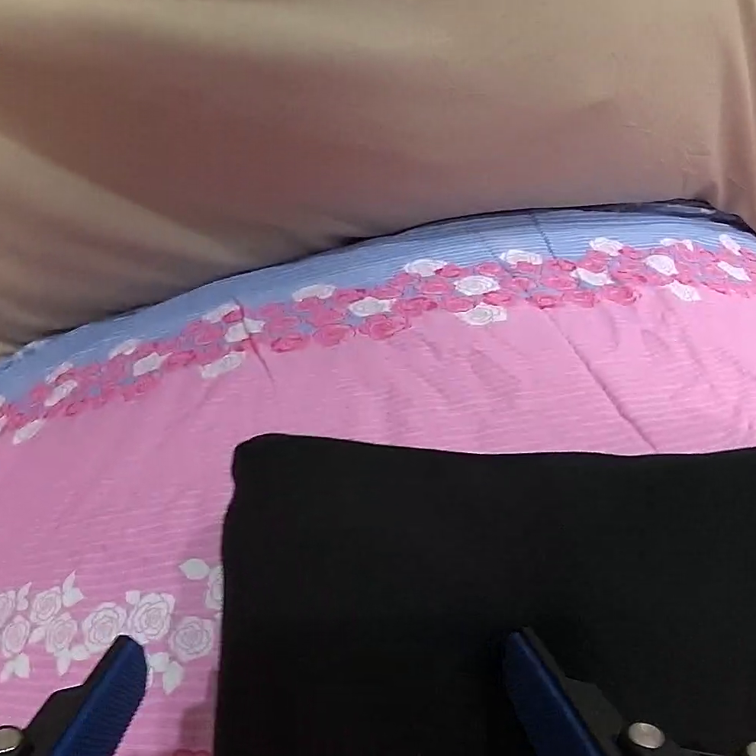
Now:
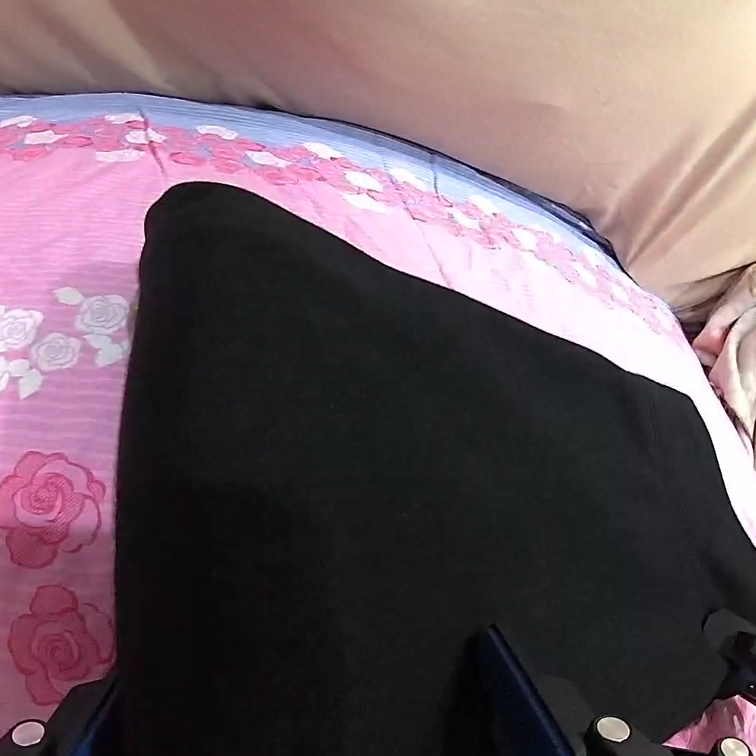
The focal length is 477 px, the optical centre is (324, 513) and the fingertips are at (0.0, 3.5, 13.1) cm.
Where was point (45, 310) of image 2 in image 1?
[176, 590]
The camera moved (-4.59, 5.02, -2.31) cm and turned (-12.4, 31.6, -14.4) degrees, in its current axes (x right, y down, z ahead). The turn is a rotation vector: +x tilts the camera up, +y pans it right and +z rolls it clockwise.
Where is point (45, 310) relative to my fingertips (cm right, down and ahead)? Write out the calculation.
In image 1: (176, 590)
Lens distortion: too large to triangulate
Depth by eye ≈ 15.7 cm
Right of the camera ≈ -11.4 cm
Down from the camera ≈ -8.3 cm
From the fingertips = (right, down, depth) - fingertips = (-11.4, -8.3, 15.7) - (0.0, 3.5, 13.1) = (-11.4, -11.8, 2.6) cm
If I closed now, would that point be between the fingertips? no
